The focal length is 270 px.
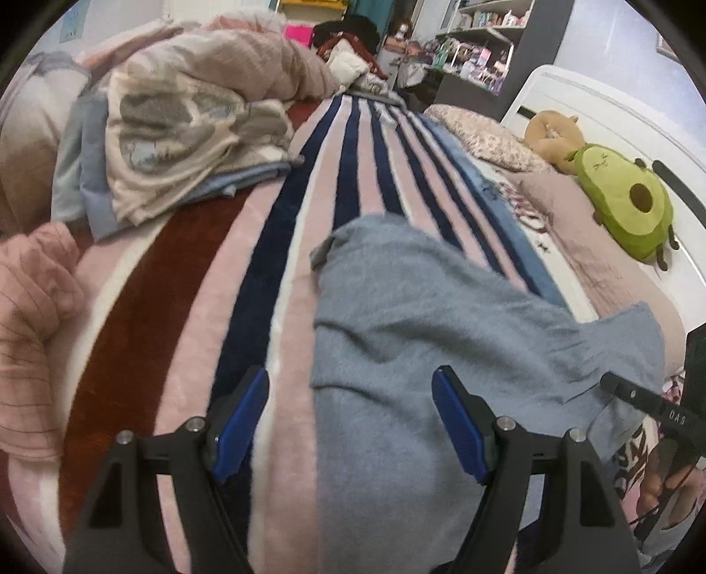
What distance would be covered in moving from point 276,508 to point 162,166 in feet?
1.013

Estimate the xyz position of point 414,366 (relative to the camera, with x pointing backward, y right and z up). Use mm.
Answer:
(-141, 34, -38)

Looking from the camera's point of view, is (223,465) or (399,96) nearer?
(223,465)

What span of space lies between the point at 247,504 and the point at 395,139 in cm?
74.6

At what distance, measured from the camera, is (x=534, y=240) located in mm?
431

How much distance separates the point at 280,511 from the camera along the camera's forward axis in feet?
0.365

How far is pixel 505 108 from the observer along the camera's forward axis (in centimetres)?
103.2

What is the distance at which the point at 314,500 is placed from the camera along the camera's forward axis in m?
0.121

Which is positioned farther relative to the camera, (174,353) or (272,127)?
(272,127)

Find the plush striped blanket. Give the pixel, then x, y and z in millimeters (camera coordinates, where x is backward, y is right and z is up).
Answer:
[353, 168], at (-421, 4, 217)

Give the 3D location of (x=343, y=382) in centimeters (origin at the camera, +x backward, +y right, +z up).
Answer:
(-13.8, -0.4, -4.5)

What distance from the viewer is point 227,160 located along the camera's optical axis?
0.273 meters

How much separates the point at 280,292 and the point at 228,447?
15.5 cm

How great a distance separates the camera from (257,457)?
0.130 meters

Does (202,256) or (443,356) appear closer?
(443,356)

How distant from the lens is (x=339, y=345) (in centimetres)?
15.1

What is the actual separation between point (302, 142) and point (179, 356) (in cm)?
44.8

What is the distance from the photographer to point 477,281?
0.181m
